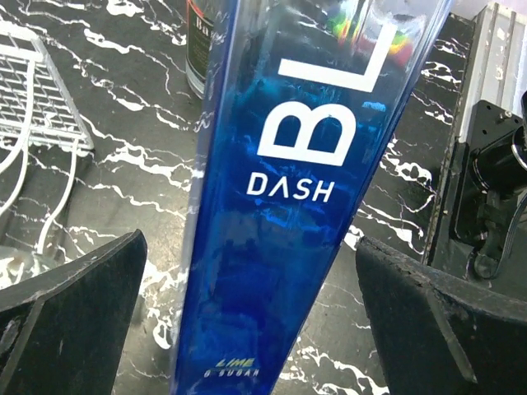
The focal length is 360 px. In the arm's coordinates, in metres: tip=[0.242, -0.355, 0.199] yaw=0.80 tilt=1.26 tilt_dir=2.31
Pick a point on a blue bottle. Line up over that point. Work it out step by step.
Blue bottle: pixel (317, 61)
Where the gripper would land: (248, 243)
Gap right in the image: about 0.005 m
Gap up in the image: about 0.033 m
Image right, in the arm's axes = (cos(yaw), sin(yaw)) = (cos(0.80), sin(0.80)) = (0.697, 0.717)
Image up, in the arm's axes = (-sin(yaw), cos(yaw)) = (-0.717, 0.697)
Move = gap right * image right + gap up * image up = 0.005 * (0.697, 0.717) + 0.033 * (-0.717, 0.697) = (-0.020, 0.027) m
New position = tip + move = (0.242, -0.355) + (-0.020, 0.027) = (0.222, -0.328) m
Distance to move = sqrt((-0.020)^2 + 0.027^2) = 0.034 m
Lined up already (within 0.02 m)? 0.034 >= 0.02, so no
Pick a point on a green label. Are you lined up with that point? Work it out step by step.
Green label: pixel (198, 22)
Where the gripper would land: (248, 243)
Gap right in the image: about -0.030 m
Gap up in the image: about 0.203 m
Image right, in the arm's axes = (cos(yaw), sin(yaw)) = (cos(0.80), sin(0.80)) = (0.697, 0.717)
Image up, in the arm's axes = (-sin(yaw), cos(yaw)) = (-0.717, 0.697)
Move = gap right * image right + gap up * image up = -0.030 * (0.697, 0.717) + 0.203 * (-0.717, 0.697) = (-0.166, 0.120) m
New position = tip + move = (0.242, -0.355) + (-0.166, 0.120) = (0.076, -0.235) m
Distance to move = sqrt((-0.166)^2 + 0.120^2) = 0.205 m
Lined up (within 0.02 m)? 0.205 >= 0.02, so no
